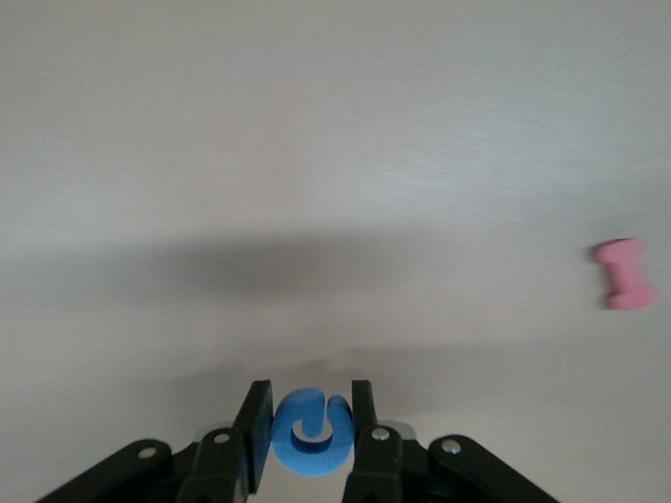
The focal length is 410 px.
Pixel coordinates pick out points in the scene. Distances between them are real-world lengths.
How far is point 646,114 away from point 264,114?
166 mm

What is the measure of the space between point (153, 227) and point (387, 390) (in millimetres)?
132

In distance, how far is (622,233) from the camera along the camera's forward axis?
0.590 ft

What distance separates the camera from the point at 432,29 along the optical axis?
17.4 cm

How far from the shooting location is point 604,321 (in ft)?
0.602

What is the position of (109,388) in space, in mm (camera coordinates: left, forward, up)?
(110, 194, -65)

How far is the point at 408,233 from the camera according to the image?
183mm

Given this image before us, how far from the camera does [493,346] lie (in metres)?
0.186

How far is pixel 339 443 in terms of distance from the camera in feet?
0.475

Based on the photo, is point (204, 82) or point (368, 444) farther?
point (204, 82)

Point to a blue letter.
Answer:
[308, 433]

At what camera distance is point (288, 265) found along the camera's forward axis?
0.610ft

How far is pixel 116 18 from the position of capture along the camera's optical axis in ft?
0.586

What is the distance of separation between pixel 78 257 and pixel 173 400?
0.082 m

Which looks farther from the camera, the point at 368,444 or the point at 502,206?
the point at 502,206

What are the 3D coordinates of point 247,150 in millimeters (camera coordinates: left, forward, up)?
(40, 182, 46)

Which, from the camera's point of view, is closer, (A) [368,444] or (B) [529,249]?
(A) [368,444]

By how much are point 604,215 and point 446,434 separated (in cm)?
12.3
